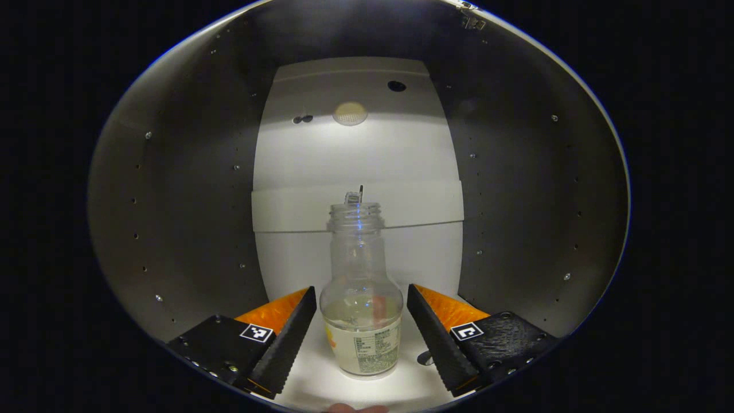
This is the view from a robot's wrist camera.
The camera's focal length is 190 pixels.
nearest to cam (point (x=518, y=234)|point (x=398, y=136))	Point (x=518, y=234).
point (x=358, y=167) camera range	10.5 inches.
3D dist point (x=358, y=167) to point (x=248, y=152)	7.5 inches.
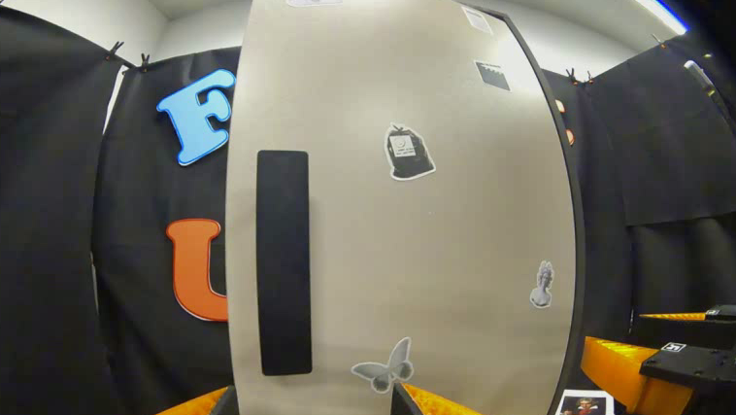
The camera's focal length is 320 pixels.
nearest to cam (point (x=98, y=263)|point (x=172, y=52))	Point (x=98, y=263).
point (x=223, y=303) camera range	26.7 inches.
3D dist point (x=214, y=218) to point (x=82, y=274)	17.7 inches.
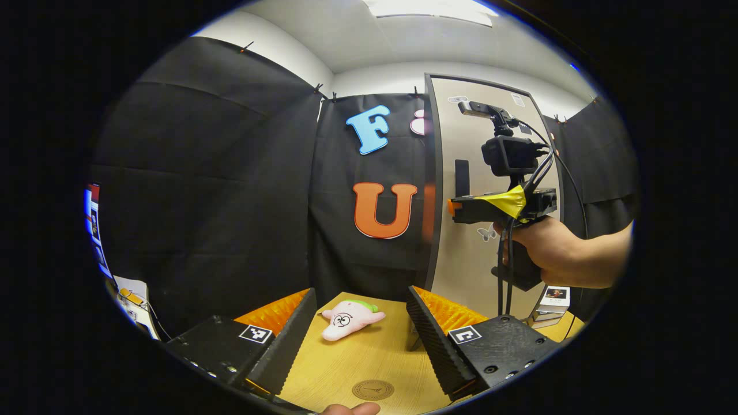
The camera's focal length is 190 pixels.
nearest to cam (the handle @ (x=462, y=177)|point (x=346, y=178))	The handle @ (x=462, y=177).
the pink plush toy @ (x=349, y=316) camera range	20.3 inches.
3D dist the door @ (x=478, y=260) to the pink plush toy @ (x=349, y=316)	17.6 inches.
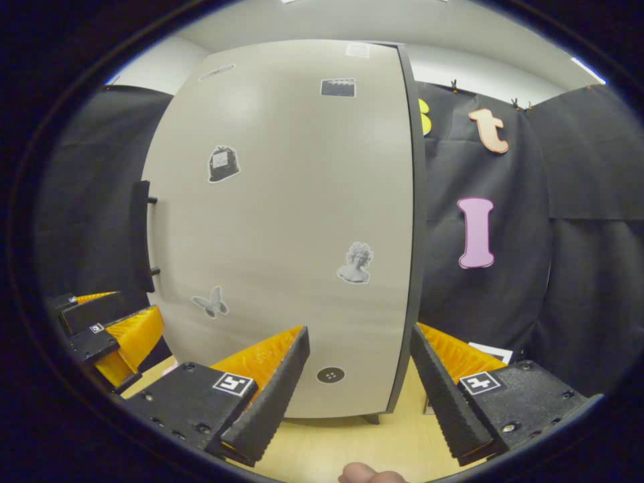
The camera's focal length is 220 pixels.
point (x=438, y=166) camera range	25.5 inches.
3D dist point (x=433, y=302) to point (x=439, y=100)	37.7 inches.
